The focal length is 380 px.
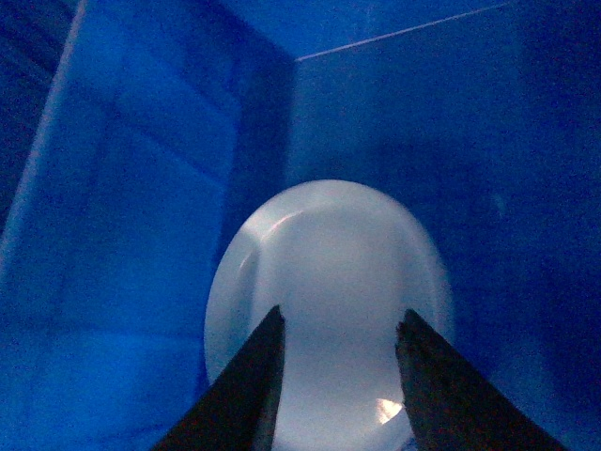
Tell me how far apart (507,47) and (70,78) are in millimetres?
294

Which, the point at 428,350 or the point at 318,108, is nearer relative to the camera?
the point at 428,350

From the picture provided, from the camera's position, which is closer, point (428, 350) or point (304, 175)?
point (428, 350)

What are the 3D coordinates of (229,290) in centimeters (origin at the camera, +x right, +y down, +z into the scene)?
(-6.1, 4.5, 29.8)

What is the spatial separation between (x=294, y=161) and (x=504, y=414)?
28.3 centimetres

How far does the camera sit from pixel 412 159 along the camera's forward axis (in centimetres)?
28.0

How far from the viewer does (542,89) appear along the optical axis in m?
0.254

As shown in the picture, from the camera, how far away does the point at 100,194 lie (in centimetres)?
23.0

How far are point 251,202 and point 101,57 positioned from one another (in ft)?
0.500

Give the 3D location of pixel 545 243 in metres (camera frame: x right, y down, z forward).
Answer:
(0.145, 0.006, 0.227)

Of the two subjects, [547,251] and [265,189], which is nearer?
[547,251]

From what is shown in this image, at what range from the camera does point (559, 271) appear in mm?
220

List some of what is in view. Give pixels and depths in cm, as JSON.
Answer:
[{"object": "tray", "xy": [328, 253], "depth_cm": 28.2}]

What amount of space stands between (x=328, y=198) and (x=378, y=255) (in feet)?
0.187

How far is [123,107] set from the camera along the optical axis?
0.248 metres

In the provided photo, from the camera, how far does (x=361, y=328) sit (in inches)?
10.08

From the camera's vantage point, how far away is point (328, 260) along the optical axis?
0.281 meters

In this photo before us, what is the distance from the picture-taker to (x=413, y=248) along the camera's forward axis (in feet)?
0.794
